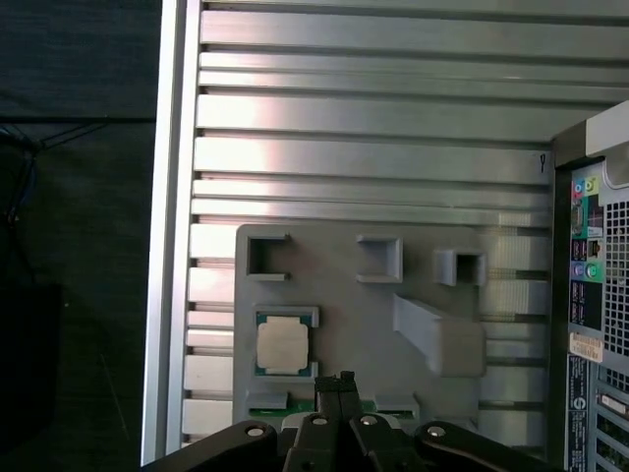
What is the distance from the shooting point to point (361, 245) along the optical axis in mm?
349

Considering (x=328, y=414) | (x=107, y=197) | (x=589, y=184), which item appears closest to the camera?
(x=328, y=414)

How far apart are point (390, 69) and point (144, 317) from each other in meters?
1.101

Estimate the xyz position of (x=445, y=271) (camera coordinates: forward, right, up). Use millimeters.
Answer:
(322, 110, -26)

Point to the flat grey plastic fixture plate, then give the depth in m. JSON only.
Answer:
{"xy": [344, 315], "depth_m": 0.347}

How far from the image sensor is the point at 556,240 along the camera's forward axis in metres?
0.337

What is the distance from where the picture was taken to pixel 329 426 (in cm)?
10.7

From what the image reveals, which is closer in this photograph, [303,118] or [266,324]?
[266,324]

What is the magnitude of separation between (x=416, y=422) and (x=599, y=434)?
155 mm

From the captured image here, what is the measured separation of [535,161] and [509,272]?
0.105m

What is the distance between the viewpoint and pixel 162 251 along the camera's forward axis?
0.356m

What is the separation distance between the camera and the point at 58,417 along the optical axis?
3.916ft

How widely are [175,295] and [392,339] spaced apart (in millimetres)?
200

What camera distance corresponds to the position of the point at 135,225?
1219 mm

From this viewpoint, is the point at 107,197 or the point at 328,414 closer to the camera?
the point at 328,414

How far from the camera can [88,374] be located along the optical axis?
1194mm

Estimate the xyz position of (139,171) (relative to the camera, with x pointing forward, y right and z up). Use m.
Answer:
(1.229, -0.549, 0.217)

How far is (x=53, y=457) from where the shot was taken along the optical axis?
3.921 ft
